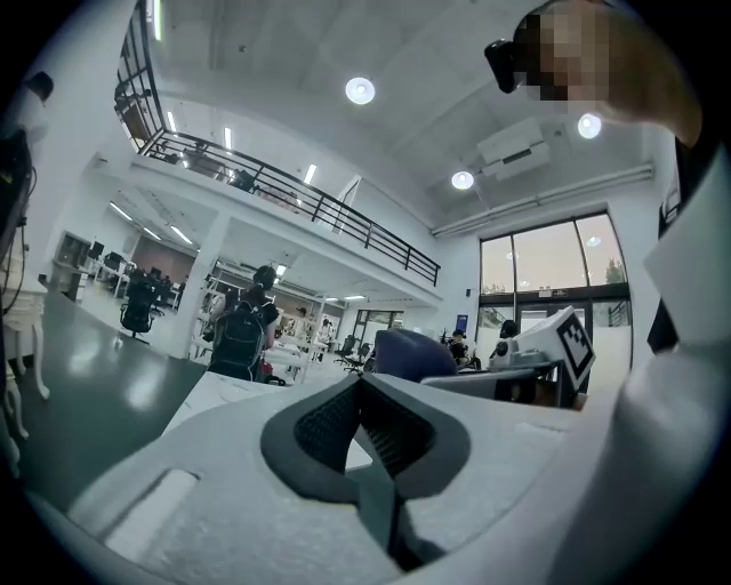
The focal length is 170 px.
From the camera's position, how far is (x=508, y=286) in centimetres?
370.1

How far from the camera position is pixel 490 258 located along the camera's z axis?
4343 mm

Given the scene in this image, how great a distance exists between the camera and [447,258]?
5.23 meters

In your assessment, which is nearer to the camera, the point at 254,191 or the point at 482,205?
the point at 254,191

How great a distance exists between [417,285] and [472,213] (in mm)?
3143

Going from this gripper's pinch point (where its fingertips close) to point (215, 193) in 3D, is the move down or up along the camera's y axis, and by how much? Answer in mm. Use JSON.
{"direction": "up", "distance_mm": 1680}

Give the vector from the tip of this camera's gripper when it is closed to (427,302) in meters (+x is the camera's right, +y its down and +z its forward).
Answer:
(1.799, 0.279, 4.473)

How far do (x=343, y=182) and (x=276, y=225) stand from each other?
11.689ft

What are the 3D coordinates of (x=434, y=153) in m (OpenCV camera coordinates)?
(1.901, -3.594, 3.647)

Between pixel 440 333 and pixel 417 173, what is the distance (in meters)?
4.69

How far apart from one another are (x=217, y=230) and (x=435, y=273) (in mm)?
5531

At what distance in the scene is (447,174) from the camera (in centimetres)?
409.5

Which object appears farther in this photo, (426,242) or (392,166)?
(426,242)

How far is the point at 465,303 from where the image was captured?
14.101ft

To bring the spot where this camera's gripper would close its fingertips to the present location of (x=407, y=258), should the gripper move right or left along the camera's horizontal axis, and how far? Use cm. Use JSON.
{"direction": "right", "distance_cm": 119.9}

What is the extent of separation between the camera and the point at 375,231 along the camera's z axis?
4.18 meters

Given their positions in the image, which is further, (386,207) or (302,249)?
(386,207)

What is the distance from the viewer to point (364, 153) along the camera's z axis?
12.804 ft

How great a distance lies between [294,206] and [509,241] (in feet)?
18.50

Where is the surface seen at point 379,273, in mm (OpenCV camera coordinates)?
(386, -366, 3774)

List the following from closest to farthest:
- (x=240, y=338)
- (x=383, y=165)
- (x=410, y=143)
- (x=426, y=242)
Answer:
1. (x=240, y=338)
2. (x=410, y=143)
3. (x=383, y=165)
4. (x=426, y=242)

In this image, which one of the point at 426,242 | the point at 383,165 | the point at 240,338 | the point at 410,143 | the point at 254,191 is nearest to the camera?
the point at 240,338

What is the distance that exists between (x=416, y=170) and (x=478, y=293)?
3.88 meters

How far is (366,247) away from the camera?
3855mm

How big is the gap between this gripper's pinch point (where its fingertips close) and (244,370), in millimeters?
1293

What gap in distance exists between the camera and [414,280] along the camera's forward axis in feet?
13.84

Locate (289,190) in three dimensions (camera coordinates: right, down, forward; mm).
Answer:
(-1588, -2191, 3311)
